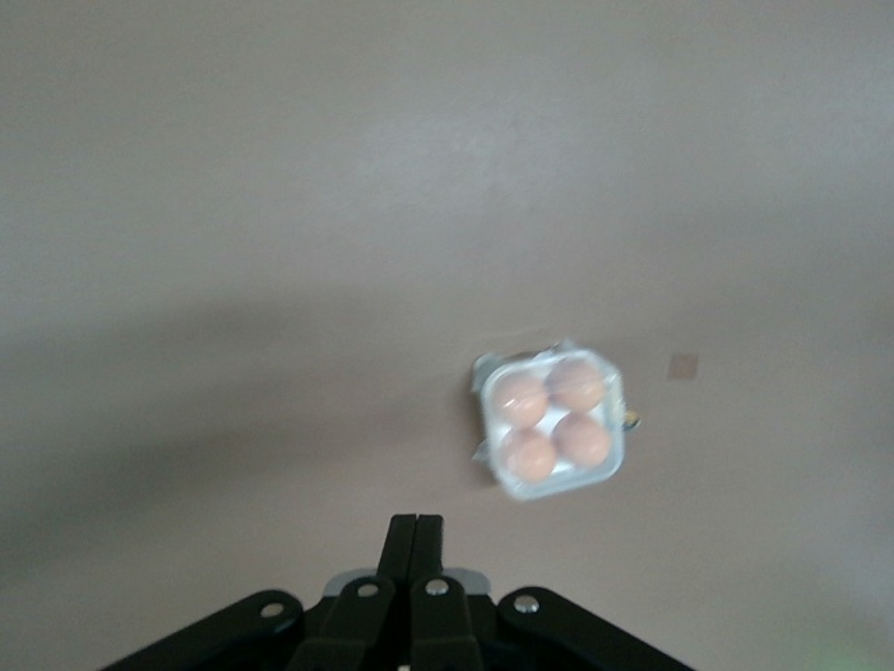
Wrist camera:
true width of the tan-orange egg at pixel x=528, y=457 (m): 0.043
